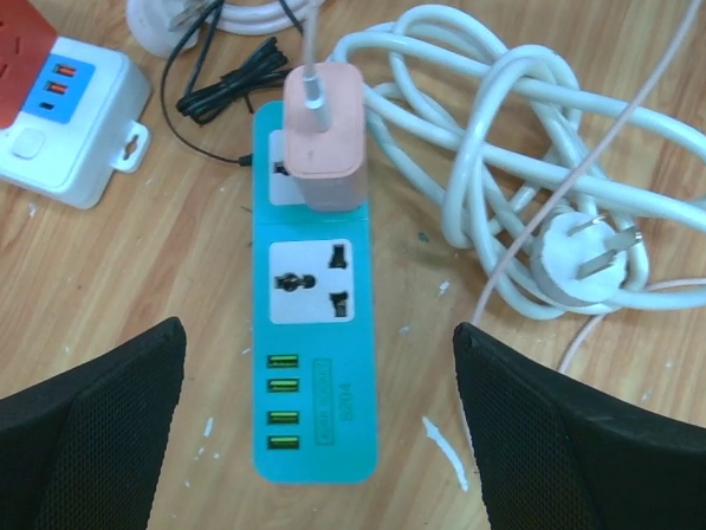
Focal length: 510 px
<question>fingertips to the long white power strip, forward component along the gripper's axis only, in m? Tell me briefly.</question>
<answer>Around 0.119 m to go.</answer>
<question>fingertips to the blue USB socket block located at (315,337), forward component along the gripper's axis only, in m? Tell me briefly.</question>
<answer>Around 0.027 m to go.</answer>
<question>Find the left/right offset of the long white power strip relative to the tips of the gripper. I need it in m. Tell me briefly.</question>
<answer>Looks like 0.118 m left.</answer>
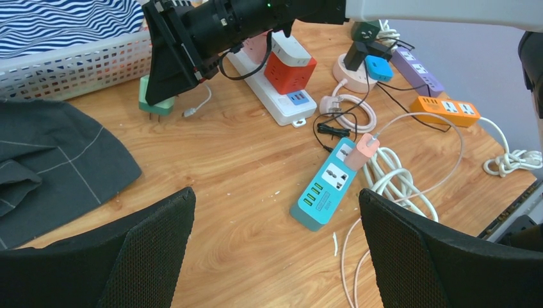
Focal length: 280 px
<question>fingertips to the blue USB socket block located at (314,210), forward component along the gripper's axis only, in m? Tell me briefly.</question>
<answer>Around 0.100 m to go.</answer>
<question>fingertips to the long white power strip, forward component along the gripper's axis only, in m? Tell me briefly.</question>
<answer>Around 0.284 m to go.</answer>
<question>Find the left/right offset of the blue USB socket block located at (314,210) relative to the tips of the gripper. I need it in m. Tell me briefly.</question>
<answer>Looks like 0.048 m right.</answer>
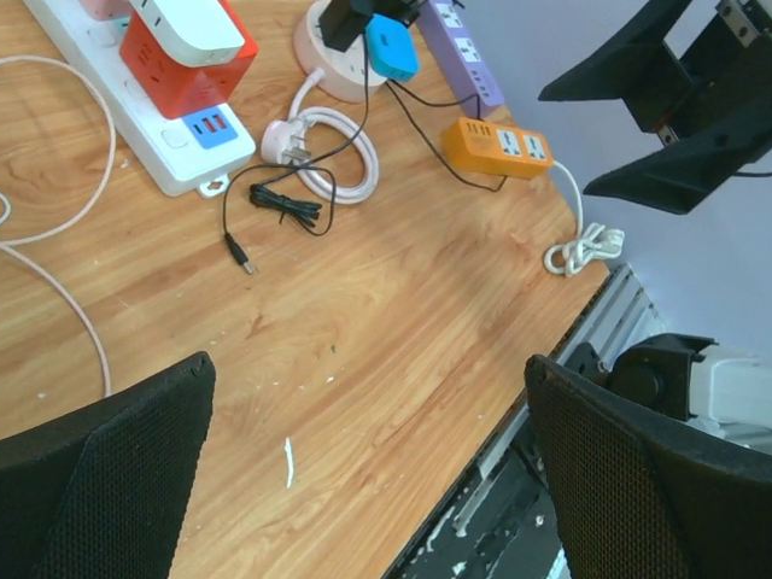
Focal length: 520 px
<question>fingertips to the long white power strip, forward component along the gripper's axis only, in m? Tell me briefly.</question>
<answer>Around 0.229 m to go.</answer>
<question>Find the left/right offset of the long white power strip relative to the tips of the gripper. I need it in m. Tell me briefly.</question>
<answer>Looks like 0.130 m left.</answer>
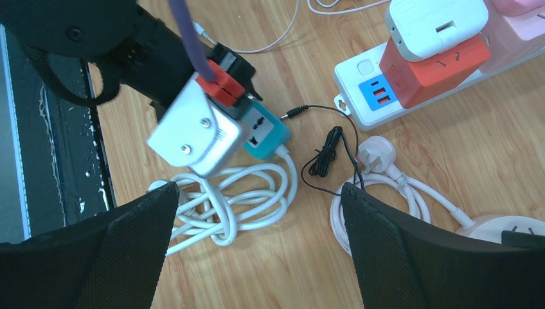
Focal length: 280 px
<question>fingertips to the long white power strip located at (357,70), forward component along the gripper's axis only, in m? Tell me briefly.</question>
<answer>Around 0.183 m to go.</answer>
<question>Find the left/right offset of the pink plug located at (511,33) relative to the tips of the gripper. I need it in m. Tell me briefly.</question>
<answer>Looks like 0.204 m right.</answer>
